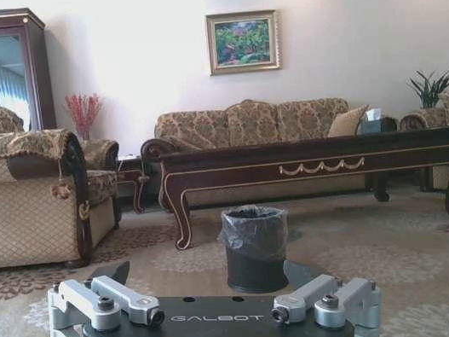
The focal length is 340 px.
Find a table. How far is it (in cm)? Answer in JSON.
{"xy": [315, 162], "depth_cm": 174.5}
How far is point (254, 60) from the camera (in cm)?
373.6
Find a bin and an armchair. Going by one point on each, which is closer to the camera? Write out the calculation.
Bin: pixel (255, 246), depth ≈ 112.8 cm
Armchair: pixel (1, 195), depth ≈ 152.1 cm
Compare the depths: 112.8 < 152.1
Answer: bin
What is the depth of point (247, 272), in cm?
116.5
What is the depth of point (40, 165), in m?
1.429
